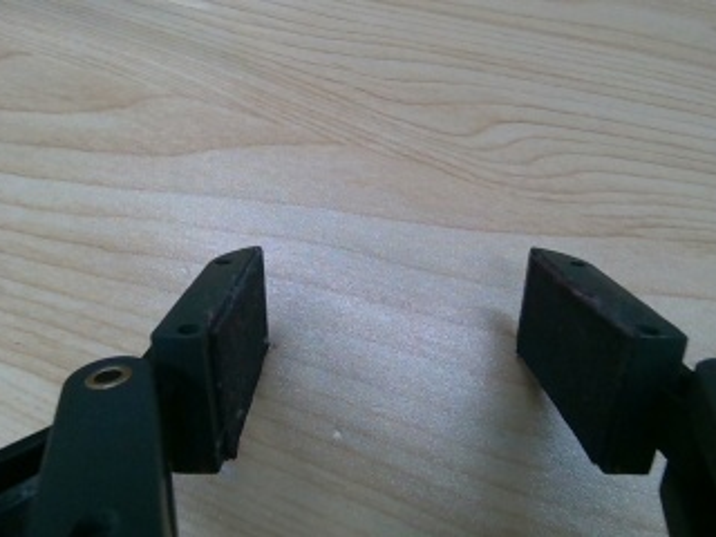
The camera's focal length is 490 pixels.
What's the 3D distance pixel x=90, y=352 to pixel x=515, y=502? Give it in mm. 94 mm
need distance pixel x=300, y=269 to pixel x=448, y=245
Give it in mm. 37 mm
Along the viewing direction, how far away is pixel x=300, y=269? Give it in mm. 118 mm
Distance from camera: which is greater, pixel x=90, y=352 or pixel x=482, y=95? Pixel x=482, y=95
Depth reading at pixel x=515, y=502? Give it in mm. 94 mm
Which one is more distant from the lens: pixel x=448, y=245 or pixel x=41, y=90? Pixel x=41, y=90
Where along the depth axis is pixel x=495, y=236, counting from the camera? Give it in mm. 123 mm
